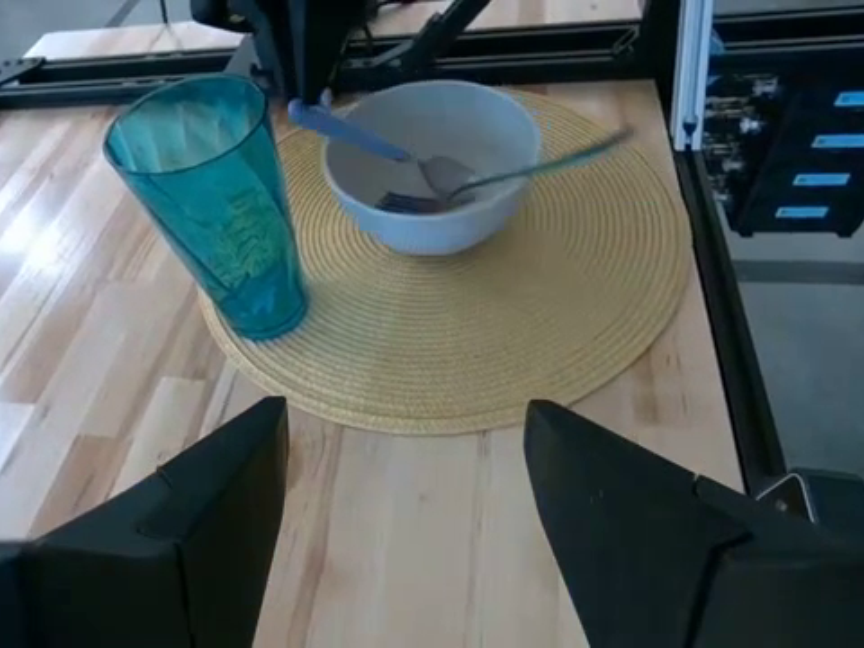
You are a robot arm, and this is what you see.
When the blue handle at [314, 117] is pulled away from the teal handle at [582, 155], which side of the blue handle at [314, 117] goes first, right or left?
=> Left.
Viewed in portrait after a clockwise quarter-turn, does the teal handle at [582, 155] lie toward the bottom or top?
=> Bottom.
